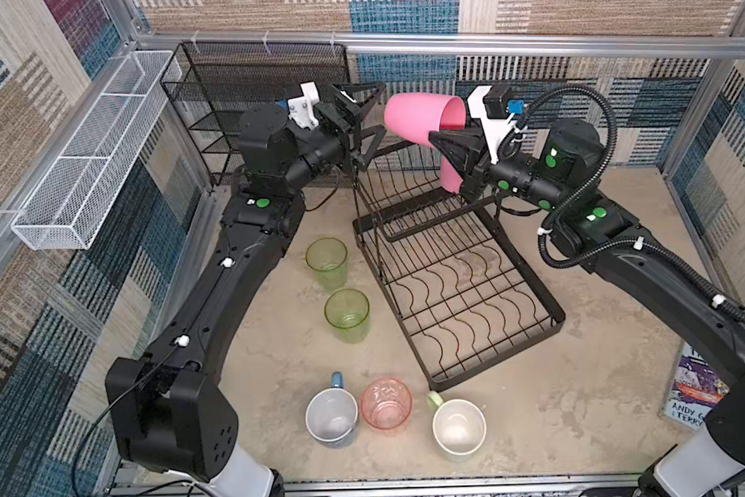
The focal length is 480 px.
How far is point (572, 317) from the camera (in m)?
0.981
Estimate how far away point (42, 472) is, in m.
0.720
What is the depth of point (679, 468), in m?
0.612
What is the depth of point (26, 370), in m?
0.696
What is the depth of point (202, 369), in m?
0.443
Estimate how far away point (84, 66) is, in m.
0.828
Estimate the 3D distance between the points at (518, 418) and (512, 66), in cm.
71.6
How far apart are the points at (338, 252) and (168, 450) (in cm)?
55.8
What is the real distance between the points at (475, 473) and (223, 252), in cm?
56.6
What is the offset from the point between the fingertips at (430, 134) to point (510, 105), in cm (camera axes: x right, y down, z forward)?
9.1, -1.4, -11.1
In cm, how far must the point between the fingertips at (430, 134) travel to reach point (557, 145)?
19.7
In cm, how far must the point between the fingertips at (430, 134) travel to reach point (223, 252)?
31.2
